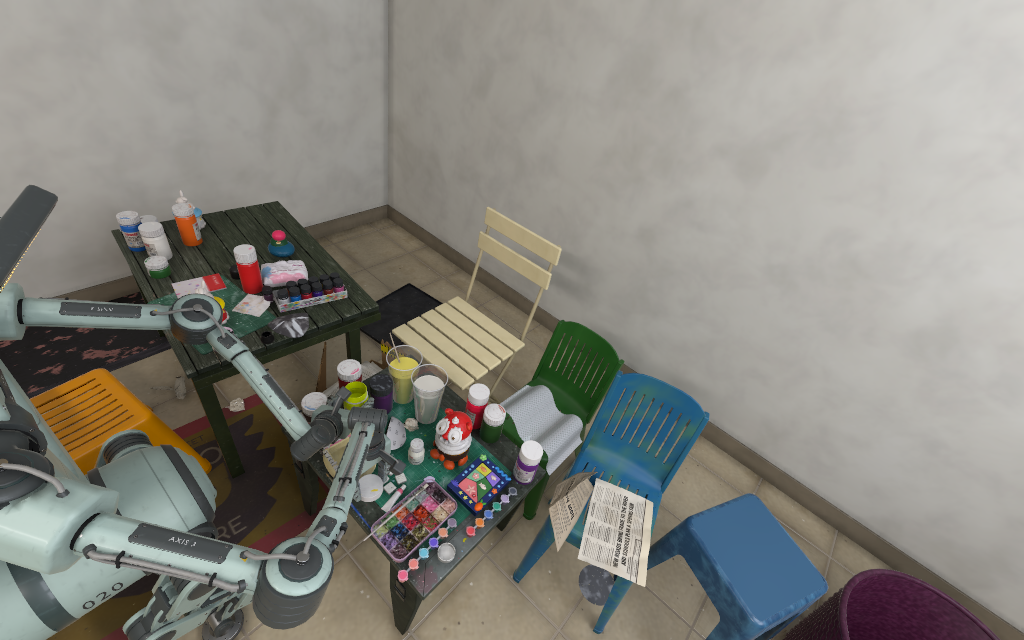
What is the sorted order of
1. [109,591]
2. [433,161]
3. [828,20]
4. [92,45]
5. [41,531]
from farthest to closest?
[433,161], [92,45], [828,20], [109,591], [41,531]

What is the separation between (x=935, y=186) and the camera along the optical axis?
3.906ft

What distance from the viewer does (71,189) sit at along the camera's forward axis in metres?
1.68

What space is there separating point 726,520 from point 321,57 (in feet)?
8.02

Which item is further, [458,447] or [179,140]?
[179,140]

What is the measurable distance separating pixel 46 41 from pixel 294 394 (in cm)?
138.2

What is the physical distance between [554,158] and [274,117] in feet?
4.29

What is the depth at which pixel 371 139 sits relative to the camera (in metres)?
2.53

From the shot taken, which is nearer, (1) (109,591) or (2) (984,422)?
(1) (109,591)

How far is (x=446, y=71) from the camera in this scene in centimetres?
212.2

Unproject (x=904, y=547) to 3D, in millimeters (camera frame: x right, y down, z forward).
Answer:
(1403, 813, 1614)

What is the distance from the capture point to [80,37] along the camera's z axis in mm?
1494

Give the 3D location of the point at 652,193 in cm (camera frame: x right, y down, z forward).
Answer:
(53.0, -47.7, 170.3)

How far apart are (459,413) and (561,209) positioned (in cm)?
117.6

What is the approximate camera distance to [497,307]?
2417mm

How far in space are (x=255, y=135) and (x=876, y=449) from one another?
2.79 meters

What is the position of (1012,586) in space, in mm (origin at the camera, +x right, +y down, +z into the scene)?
(1598, 851, 1442)

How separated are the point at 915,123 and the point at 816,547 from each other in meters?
1.45

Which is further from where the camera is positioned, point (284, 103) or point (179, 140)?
point (284, 103)

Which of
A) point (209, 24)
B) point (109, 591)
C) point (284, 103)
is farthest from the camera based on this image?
point (284, 103)

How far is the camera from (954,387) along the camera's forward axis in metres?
1.33

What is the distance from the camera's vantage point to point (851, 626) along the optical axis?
140.9 cm

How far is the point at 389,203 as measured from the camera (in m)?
2.85
